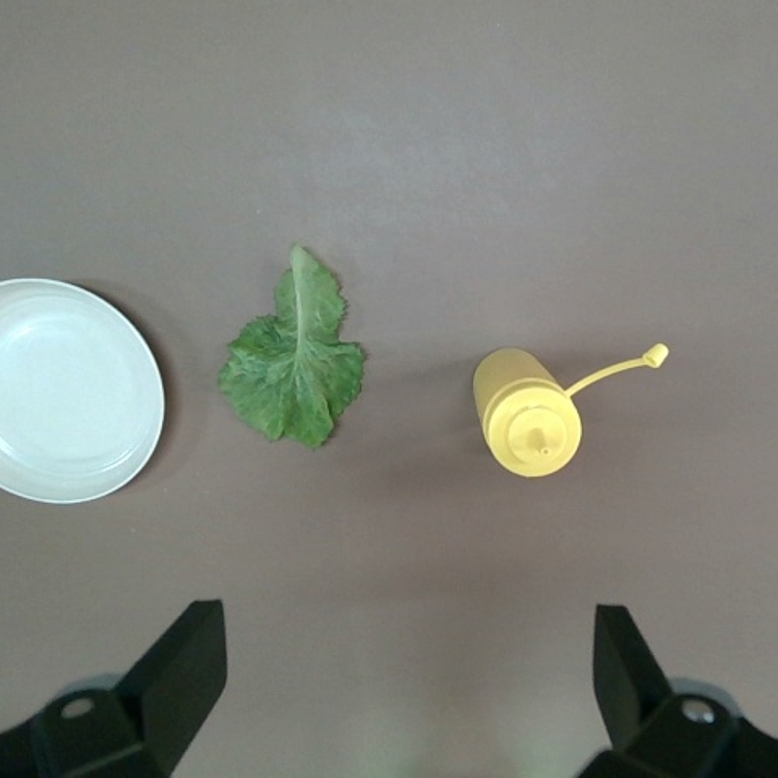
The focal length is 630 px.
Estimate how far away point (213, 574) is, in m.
0.60
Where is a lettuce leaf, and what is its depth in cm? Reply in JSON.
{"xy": [295, 362], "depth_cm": 54.0}
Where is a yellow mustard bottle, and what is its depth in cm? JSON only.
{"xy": [530, 414], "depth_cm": 40.1}
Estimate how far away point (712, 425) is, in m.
0.58
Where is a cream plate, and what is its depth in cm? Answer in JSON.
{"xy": [47, 391], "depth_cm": 55.6}
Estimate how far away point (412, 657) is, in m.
0.63
